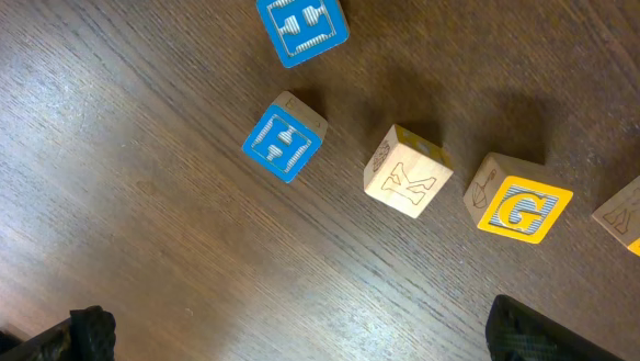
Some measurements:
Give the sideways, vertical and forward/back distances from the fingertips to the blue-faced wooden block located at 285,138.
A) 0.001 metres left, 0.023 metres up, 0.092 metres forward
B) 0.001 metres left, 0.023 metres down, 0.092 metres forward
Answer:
A
